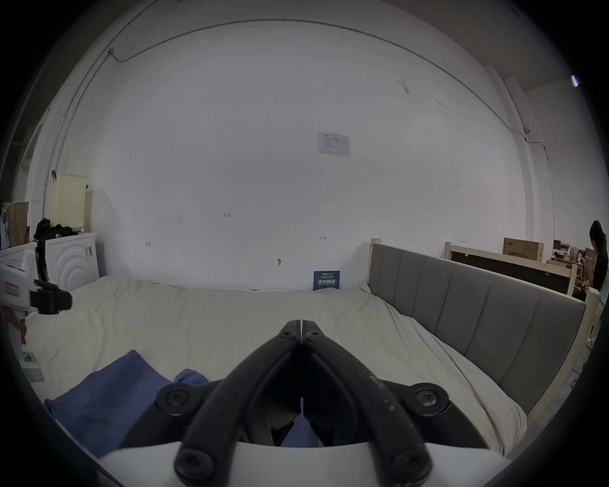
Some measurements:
Tell me the distance between the camera and the spot at (216, 100).
[1] 176 centimeters [2] 93 centimeters
Answer: 2
Tell me the distance between the camera and the spot at (417, 237).
[1] 124 centimeters [2] 64 centimeters [3] 241 centimeters
Answer: 1
Tell me the distance between the camera and the spot at (278, 194).
[1] 108 centimeters [2] 170 centimeters [3] 267 centimeters
Answer: 1
Tell me the distance between the camera and the spot at (431, 155).
[1] 118 centimeters [2] 212 centimeters
Answer: 1
